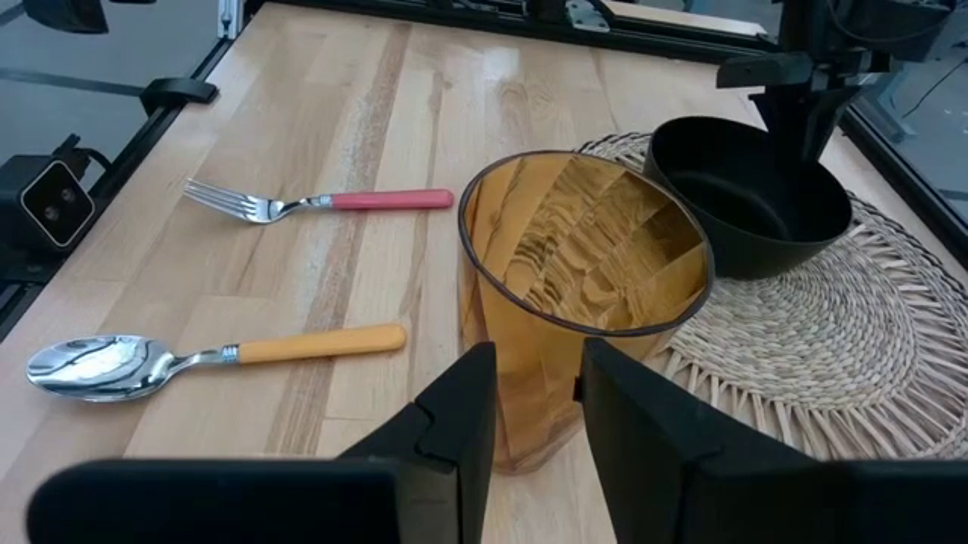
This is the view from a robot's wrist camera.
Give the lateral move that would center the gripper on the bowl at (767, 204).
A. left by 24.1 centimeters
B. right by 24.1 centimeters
B
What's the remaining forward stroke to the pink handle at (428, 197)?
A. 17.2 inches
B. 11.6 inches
B
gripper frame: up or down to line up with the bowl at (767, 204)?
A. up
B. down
B
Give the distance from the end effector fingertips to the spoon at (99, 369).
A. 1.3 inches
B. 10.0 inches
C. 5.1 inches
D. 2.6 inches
B
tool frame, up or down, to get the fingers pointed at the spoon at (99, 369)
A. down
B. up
A
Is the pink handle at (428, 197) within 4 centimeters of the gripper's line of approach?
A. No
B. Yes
A
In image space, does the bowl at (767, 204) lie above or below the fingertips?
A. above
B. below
A
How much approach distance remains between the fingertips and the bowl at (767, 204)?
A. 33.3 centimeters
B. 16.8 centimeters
A
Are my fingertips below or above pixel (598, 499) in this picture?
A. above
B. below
A
